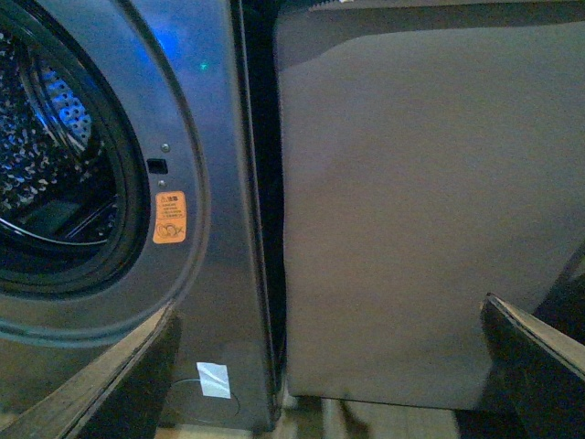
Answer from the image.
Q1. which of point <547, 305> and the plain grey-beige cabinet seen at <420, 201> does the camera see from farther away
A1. point <547, 305>

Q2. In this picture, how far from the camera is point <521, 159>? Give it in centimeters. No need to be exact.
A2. ~31 centimeters

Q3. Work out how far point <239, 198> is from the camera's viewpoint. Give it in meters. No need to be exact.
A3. ~0.35 meters

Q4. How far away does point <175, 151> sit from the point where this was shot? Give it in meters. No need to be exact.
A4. ~0.33 meters

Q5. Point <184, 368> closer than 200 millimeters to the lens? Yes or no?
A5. no

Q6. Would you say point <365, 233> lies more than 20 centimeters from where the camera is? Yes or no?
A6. yes

